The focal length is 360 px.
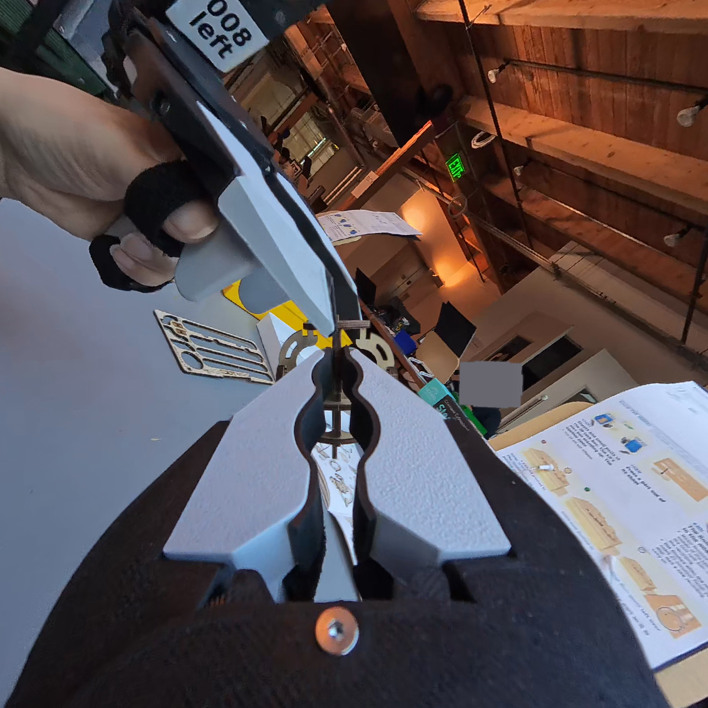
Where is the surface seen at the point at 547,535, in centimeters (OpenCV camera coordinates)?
(3.6, 3.4, 6.5)

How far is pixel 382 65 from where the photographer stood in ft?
15.509

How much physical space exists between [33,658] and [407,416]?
0.268ft

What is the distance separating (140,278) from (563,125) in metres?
5.079

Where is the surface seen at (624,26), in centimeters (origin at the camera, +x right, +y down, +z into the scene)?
(175.8, -210.9, 258.8)

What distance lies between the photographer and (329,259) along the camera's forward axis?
17.9 cm

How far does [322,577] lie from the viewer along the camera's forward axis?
0.997 ft

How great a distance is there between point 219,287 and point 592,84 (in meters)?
4.623

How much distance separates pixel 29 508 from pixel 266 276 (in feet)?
0.555

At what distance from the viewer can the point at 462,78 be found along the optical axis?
507.2cm

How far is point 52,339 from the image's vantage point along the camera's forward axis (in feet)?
0.838

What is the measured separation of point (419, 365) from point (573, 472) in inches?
79.61

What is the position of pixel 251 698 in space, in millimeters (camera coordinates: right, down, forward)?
(-12, 42, 40)

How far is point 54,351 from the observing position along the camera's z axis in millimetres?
250

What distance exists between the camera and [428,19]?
4297 mm

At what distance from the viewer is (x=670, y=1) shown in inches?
94.64

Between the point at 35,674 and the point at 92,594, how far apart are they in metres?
0.011

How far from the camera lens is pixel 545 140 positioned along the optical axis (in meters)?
4.117
